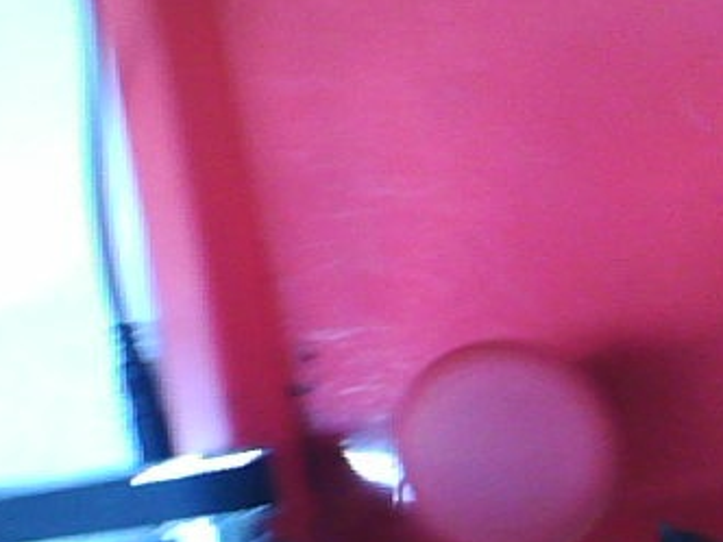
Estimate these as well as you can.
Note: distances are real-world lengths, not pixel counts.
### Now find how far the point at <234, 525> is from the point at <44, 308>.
Looks like 10.9 cm.

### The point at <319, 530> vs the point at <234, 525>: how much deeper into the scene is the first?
It's 6.2 cm deeper.

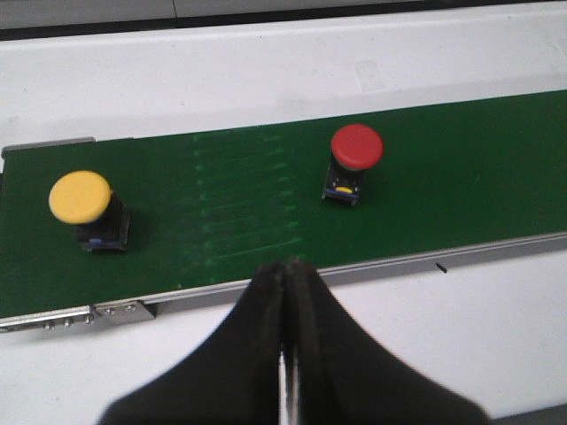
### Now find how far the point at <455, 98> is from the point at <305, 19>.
Looks like 21.7 cm.

